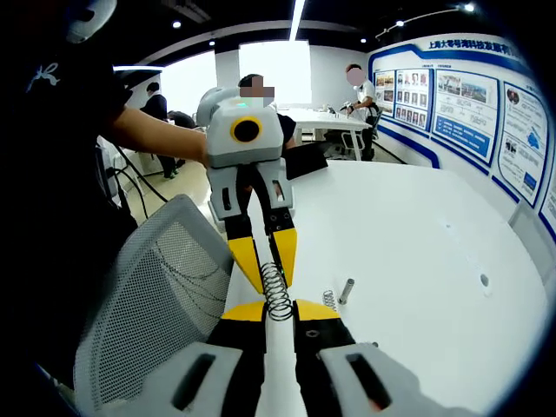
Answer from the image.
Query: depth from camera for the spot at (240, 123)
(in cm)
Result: The depth is 14.0 cm.
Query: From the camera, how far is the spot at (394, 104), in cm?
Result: The spot at (394, 104) sits about 258.3 cm away.
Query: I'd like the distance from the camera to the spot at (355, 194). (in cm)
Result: 52.9 cm or so.
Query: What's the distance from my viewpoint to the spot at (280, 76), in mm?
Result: The spot at (280, 76) sits about 3452 mm away.
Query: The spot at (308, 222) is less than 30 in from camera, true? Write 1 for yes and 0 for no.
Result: 1
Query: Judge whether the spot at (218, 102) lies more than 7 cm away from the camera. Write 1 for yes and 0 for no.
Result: 1
